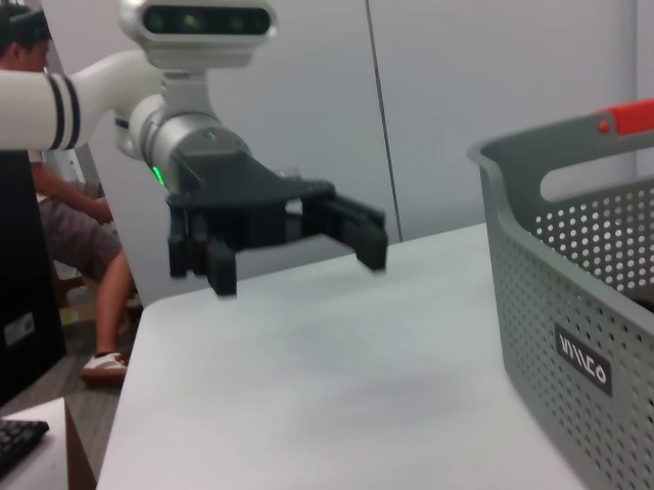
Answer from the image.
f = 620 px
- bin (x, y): (572, 307)
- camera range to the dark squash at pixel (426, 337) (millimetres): dark squash not visible
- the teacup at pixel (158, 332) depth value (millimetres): not in the image
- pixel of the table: (296, 368)
